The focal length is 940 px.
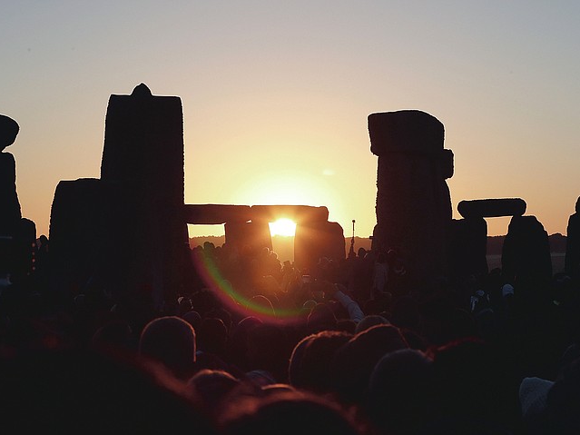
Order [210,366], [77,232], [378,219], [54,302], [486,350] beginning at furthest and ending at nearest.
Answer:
[378,219], [77,232], [54,302], [210,366], [486,350]

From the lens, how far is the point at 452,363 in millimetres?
3342

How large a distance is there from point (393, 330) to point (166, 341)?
1.03 metres

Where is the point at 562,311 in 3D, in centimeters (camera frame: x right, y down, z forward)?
(196, 68, 675)

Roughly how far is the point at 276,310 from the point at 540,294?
7.60 ft

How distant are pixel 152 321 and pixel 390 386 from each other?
1.58 metres

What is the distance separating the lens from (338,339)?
3954 millimetres

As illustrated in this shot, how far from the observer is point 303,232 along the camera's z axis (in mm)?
28842

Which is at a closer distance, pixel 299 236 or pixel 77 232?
pixel 77 232

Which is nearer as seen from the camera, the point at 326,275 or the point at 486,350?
the point at 486,350

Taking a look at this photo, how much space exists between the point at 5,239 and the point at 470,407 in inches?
107

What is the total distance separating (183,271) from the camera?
16.6m

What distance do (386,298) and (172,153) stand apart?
10759 mm

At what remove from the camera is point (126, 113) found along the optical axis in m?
18.5

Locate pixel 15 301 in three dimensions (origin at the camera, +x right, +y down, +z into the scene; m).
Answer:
(-2.36, 0.72, 8.09)

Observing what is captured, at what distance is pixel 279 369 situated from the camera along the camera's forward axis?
5.10 metres

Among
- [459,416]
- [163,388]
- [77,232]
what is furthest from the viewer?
[77,232]

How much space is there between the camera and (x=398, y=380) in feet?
9.77

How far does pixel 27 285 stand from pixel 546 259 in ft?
42.8

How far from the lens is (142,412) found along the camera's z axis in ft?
5.45

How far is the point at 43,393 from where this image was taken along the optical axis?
1.71 meters

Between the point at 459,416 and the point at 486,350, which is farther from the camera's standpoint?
the point at 486,350

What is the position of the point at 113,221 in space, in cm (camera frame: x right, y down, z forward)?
(-259, 5, 1377)
